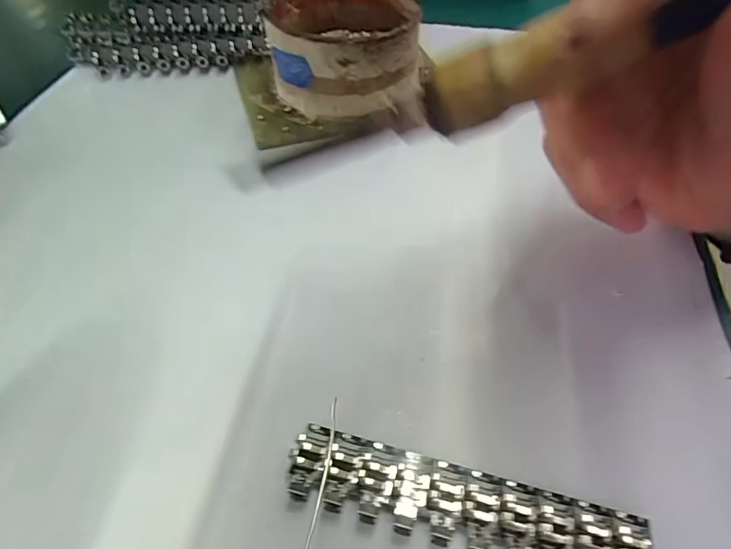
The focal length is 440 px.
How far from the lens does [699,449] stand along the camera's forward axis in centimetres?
14.2

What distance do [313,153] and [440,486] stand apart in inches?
4.30

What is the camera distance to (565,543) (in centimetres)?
12.2

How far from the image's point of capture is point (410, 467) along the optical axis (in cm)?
13.9

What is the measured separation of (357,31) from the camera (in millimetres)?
285

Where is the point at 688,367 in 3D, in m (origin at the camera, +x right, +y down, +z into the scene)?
(0.125, 0.036, 0.158)

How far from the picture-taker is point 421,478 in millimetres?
136

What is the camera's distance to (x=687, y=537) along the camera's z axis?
0.129 metres

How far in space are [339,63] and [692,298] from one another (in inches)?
7.65

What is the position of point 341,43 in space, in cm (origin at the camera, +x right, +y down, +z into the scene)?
(-1.0, -11.0, 21.4)

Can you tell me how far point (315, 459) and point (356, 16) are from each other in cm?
25.9

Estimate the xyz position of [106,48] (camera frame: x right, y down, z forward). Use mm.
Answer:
(-153, -134, 278)

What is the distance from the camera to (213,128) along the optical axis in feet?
0.818

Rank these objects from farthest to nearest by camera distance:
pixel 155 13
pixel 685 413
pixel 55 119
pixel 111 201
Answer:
pixel 155 13 > pixel 55 119 > pixel 111 201 > pixel 685 413

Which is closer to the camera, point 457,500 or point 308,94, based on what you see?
point 457,500

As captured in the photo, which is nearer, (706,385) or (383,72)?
(706,385)

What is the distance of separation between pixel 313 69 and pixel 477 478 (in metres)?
0.202

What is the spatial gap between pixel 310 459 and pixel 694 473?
0.424ft

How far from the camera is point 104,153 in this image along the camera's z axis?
0.237 metres

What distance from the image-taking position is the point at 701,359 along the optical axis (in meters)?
0.159

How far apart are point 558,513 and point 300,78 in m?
0.226

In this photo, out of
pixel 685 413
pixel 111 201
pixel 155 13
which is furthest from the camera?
pixel 155 13

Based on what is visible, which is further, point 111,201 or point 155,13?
point 155,13
